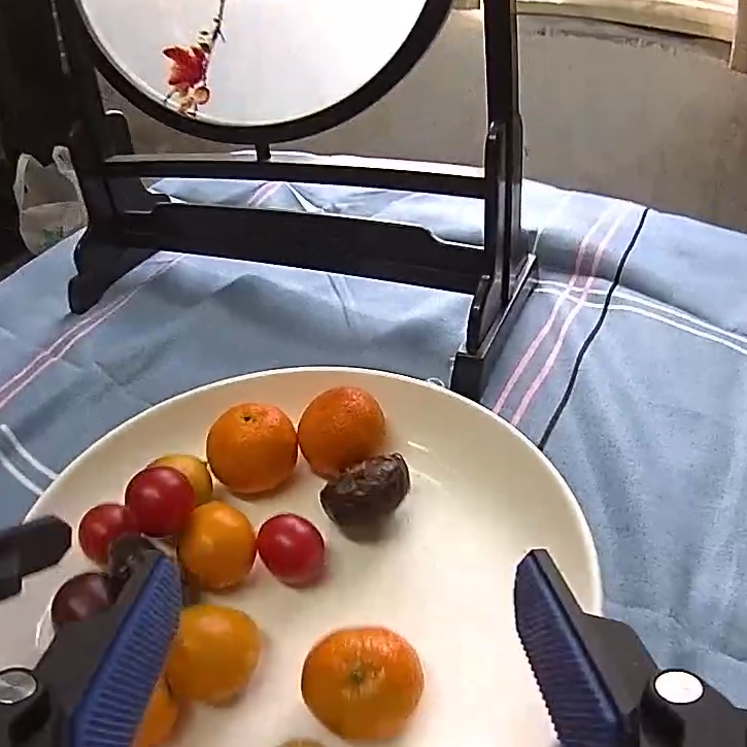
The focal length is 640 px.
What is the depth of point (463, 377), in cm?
36.5
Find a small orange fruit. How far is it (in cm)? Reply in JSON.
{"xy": [359, 681], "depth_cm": 19.9}
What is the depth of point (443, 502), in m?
0.292
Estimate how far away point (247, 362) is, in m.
0.417
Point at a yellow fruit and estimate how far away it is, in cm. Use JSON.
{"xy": [193, 468], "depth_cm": 28.6}
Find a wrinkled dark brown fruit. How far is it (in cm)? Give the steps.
Position in the image: (371, 490)
Endpoints: (327, 513), (409, 472)
Size in pixels = sqrt((409 - 327)**2 + (513 - 472)**2) = 92 px
Physical size ~ 4.1 cm
Depth = focal length * physical size / size in pixels = 640 * 4.1 / 92 = 28.5 cm
